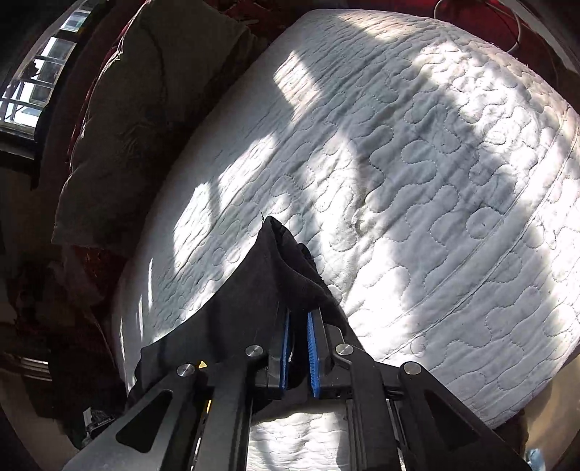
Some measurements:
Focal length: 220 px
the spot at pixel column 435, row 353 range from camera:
3.7 inches
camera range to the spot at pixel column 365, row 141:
5.4 inches
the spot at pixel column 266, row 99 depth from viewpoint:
8.8 inches
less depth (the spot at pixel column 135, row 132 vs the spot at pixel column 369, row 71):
the spot at pixel column 369, row 71
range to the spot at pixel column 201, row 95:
12.0 inches
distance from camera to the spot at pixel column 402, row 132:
4.9 inches
